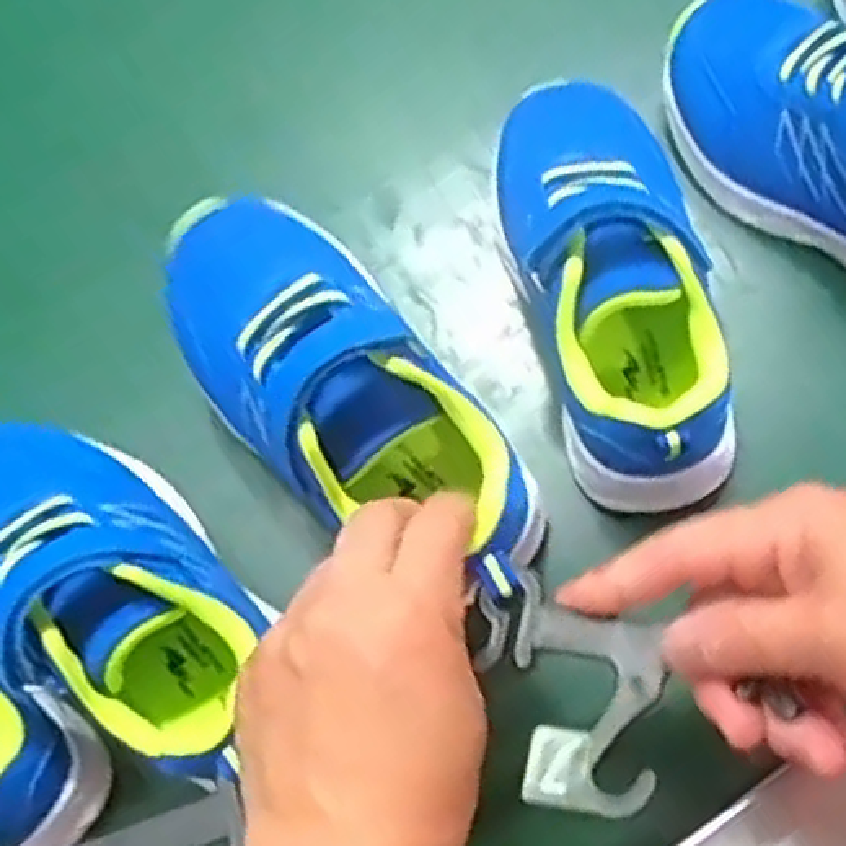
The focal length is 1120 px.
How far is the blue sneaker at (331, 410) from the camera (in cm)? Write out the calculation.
Edge pixels: (188, 210), (508, 577)
Actual size across the line of sight ≈ 16.7 cm
Apparent size = √((508 - 188)² + (577 - 210)²) = 487 px
Distance = focal length × actual size / apparent size = 1120 × 16.7 / 487 = 38.4 cm
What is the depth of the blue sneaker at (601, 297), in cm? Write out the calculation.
Edge pixels: (555, 82), (686, 510)
Actual size across the line of sight ≈ 15.9 cm
Apparent size = √((686 - 555)² + (510 - 82)²) = 448 px
Distance = focal length × actual size / apparent size = 1120 × 15.9 / 448 = 39.8 cm
